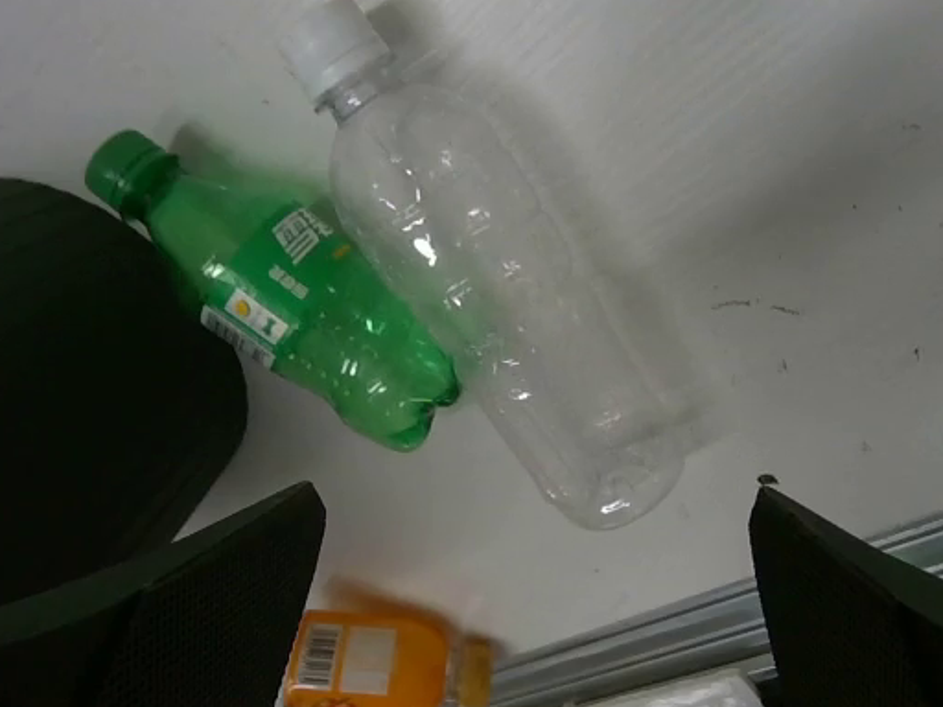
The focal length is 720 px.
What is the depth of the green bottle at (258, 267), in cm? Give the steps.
Actual size ≈ 15.8 cm
Edges: (95, 152), (448, 402)
Size in the image = √((448 − 95)² + (402 − 152)²) = 433 px
Distance from the camera = focal length × actual size / size in the image = 720 × 15.8 / 433 = 26.3 cm
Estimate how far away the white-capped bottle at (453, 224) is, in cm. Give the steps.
Actual size ≈ 21.5 cm
Edges: (303, 18), (657, 504)
Size in the image = √((657 − 303)² + (504 − 18)²) = 601 px
Distance from the camera = focal length × actual size / size in the image = 720 × 21.5 / 601 = 25.8 cm
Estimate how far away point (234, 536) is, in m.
0.111
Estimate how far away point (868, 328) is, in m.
0.287
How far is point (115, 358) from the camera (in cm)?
29.0
